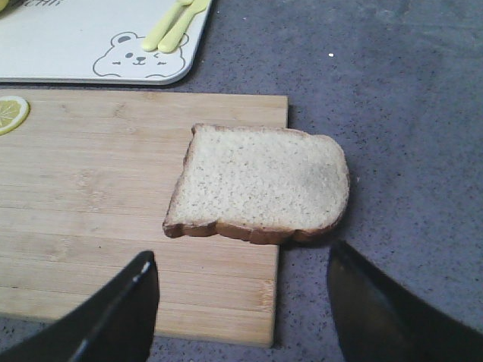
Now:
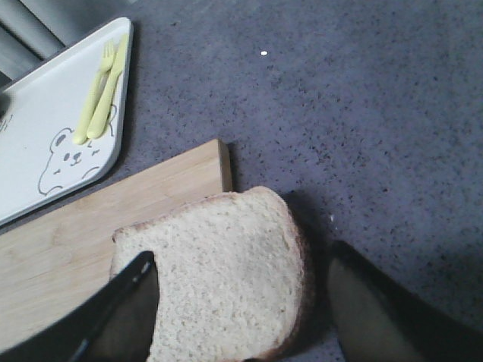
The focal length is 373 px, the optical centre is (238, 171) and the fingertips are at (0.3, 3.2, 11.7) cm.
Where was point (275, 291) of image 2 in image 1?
[325, 199]
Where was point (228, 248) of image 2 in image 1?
[294, 165]
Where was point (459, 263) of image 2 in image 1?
[434, 228]
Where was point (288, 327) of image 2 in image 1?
[331, 220]
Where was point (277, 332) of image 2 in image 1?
[322, 221]
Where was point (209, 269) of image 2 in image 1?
[276, 172]
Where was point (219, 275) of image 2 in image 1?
[283, 178]
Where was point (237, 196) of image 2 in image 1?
[307, 135]
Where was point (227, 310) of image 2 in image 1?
[287, 200]
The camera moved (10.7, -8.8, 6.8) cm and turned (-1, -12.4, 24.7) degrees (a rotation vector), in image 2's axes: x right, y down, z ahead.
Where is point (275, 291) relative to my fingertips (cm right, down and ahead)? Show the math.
In image 1: (325, 199)
Lens distortion: small
With the camera's turn undone = (325, 199) rotated by (1, 12.4, -24.7) degrees = (416, 134)
Disparity in y = 134 − 291 = -157 px
Pixels from centre = 134 − 171 = -37 px
Depth = (focal length × move down − pixels from centre × move ahead) ÷ disparity = (373 × (-8.8) − (-37) × 6.8) ÷ (-157) = (-3282.4 − (-251.6)) ÷ (-157) = -3030.8 ÷ (-157) = 19.3 cm
Right of the camera = (x − centre x) × depth ÷ focal length = (275 − 238) × 19.3 ÷ 373 = 1.9 cm
Down from the camera = (y − centre y) × depth ÷ focal length = (291 − 171) × 19.3 ÷ 373 = 6.2 cm
From the fingertips = (right, down, depth) − fingertips = (1.9, 6.2, 19.3) − (0.3, 3.2, 11.7) = (1.6, 3.0, 7.6) cm
Would closing now pinch that exact spot? no
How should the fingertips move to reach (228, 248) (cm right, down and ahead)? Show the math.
In image 1: (294, 165)
Lens distortion: small
With the camera's turn undone = (294, 165) rotated by (1, 12.4, -24.7) degrees = (368, 116)
Disparity in x = 368 − 228 = 140 px
Pixels from centre = 368 − 238 = 130 px
Depth = (focal length × move right − pixels from centre × move ahead) ÷ disparity = (373 × 10.7 − 130 × 6.8) ÷ 140 = (3991.1 − 884) ÷ 140 = 3107.1 ÷ 140 = 22.2 cm
Right of the camera = (x − centre x) × depth ÷ focal length = (228 − 238) × 22.2 ÷ 373 = -0.6 cm
Down from the camera = (y − centre y) × depth ÷ focal length = (248 − 171) × 22.2 ÷ 373 = 4.6 cm
From the fingertips = (right, down, depth) − fingertips = (-0.6, 4.6, 22.2) − (0.3, 3.2, 11.7) = (-0.9, 1.4, 10.5) cm
Would closing now pinch that exact spot? no
